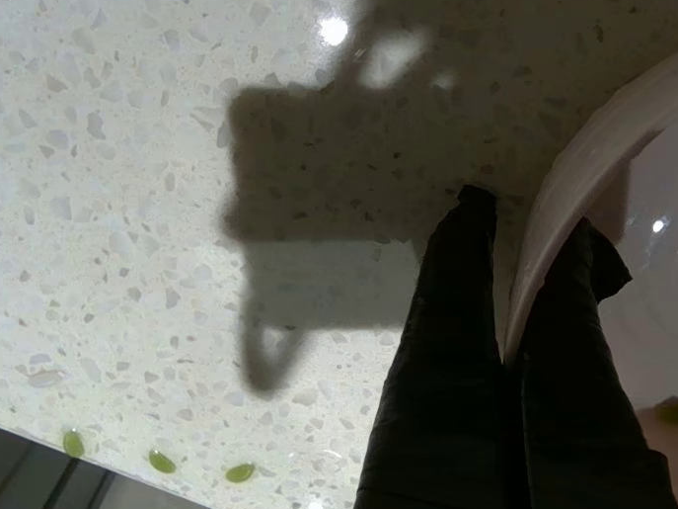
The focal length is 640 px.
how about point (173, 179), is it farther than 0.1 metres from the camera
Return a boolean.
True

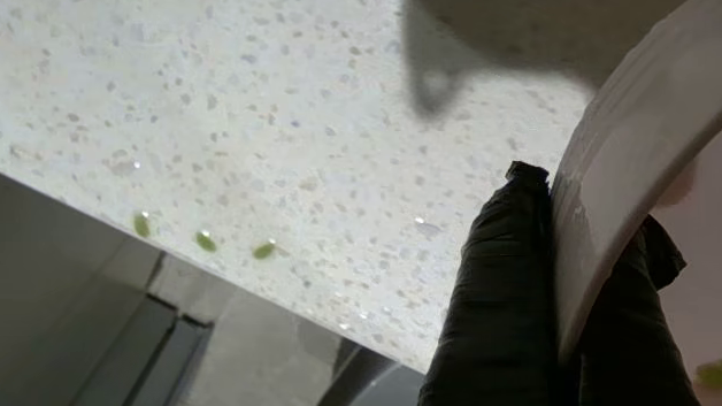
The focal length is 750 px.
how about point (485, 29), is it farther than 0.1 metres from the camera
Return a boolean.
True

